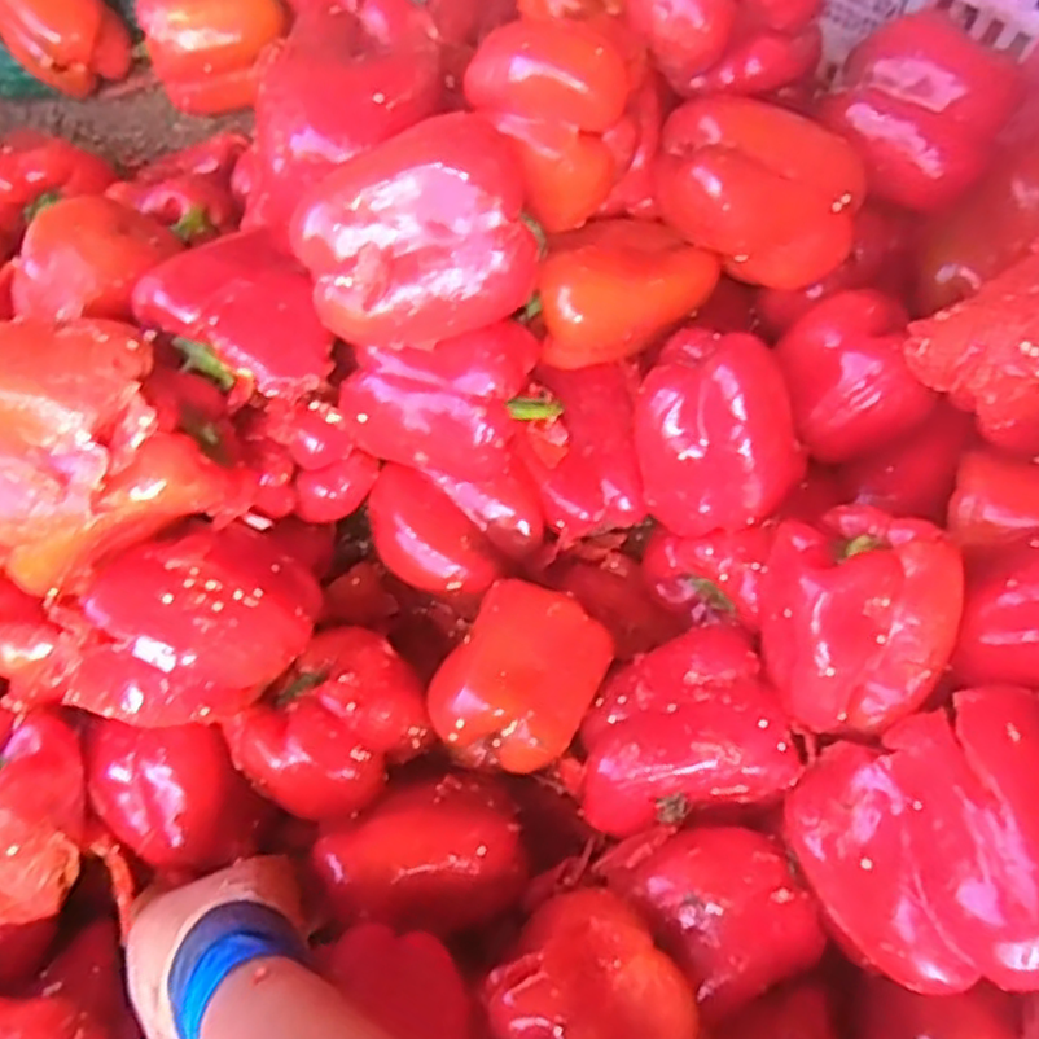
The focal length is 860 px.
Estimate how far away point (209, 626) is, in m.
0.400
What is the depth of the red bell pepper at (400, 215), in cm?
41.6
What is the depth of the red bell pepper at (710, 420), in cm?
46.7
